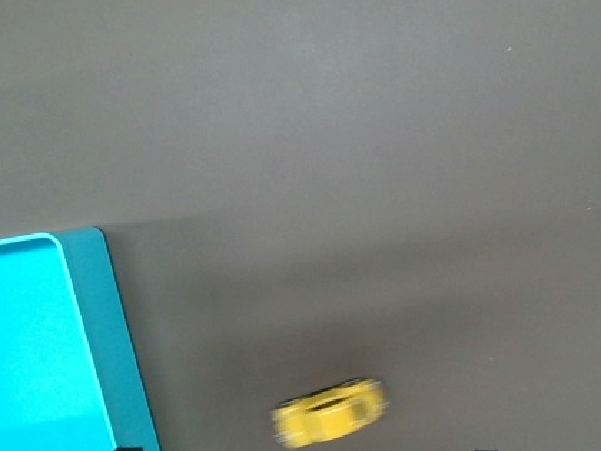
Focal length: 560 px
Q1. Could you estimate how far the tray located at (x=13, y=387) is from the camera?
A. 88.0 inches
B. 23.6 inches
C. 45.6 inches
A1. B

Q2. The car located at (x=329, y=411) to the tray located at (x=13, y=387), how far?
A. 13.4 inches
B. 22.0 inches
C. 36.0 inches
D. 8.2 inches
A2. A

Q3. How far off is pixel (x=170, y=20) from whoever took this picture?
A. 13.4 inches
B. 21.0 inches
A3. B

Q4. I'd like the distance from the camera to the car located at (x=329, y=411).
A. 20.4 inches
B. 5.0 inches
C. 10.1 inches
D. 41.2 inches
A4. A

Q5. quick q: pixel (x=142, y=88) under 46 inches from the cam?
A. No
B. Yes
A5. B

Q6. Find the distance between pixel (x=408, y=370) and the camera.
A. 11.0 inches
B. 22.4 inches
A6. B

